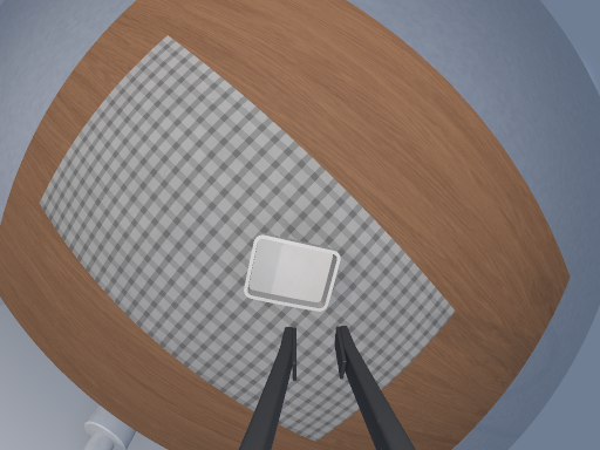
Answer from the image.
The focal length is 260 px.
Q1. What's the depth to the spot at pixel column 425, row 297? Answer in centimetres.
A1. 30.5

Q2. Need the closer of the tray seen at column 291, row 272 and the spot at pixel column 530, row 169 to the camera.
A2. tray seen at column 291, row 272

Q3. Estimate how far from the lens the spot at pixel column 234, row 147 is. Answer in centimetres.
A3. 26.5

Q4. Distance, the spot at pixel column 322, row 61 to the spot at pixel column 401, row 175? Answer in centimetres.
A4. 17.0

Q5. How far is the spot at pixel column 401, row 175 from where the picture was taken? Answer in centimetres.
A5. 29.1

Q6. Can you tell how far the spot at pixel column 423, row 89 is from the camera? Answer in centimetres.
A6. 28.7

